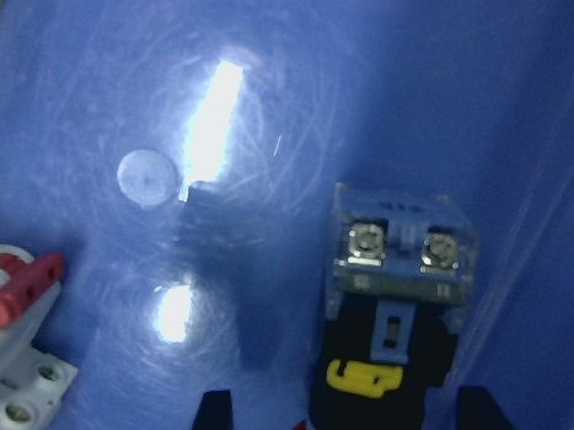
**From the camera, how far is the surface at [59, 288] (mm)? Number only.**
162

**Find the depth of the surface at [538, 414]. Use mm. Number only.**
169

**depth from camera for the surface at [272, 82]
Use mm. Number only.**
144

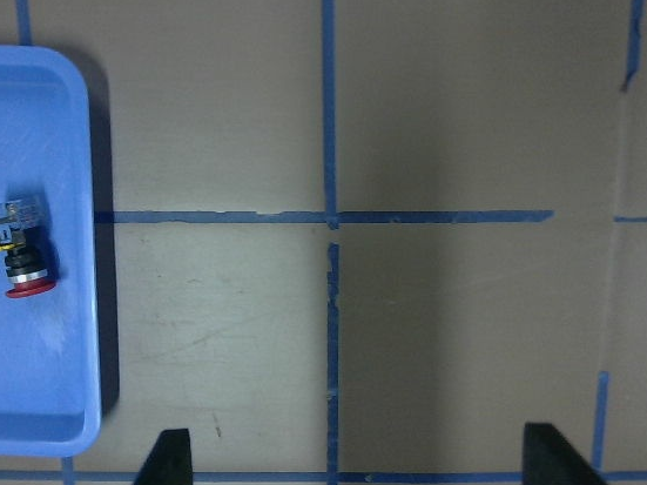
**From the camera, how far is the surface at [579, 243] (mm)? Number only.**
459

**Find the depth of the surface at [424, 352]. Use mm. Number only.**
474

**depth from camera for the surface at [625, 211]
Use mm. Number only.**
455

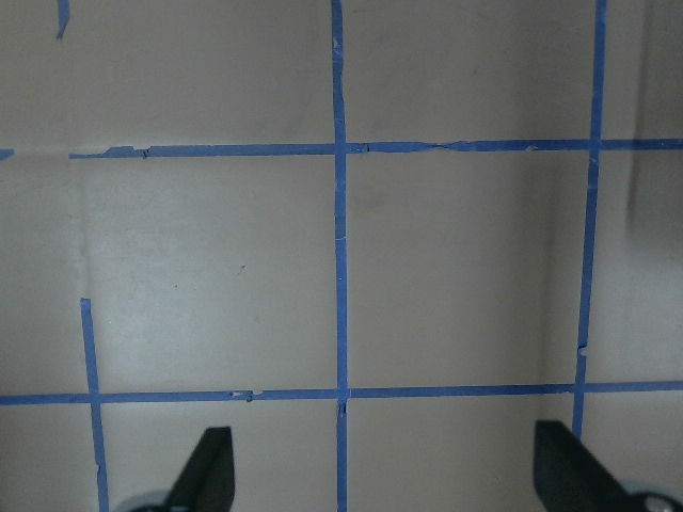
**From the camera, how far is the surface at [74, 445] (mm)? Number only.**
499

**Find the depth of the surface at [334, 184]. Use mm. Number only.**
463

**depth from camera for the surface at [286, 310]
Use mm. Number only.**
481

